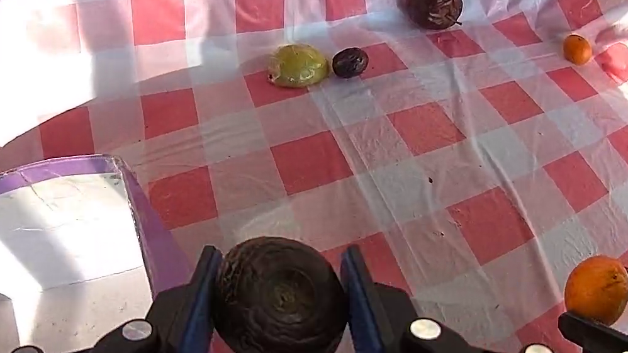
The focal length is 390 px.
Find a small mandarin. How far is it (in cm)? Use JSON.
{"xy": [576, 49], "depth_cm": 37.4}
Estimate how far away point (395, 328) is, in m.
0.081
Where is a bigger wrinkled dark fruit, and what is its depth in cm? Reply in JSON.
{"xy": [435, 2], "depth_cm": 40.4}
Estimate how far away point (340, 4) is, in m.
0.433
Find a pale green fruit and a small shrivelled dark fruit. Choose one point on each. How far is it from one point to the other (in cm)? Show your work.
Pale green fruit: pixel (298, 67), depth ≈ 38.1 cm
Small shrivelled dark fruit: pixel (350, 61), depth ≈ 37.2 cm
Offset in the image plane ≈ 5.1 cm
Depth offset = 38.1 − 37.2 = 0.9 cm
Straight-line distance = √(offset in the image plane² + depth offset²) = √(5.1² + 0.9²) = 5.2 cm
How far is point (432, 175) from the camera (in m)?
0.305
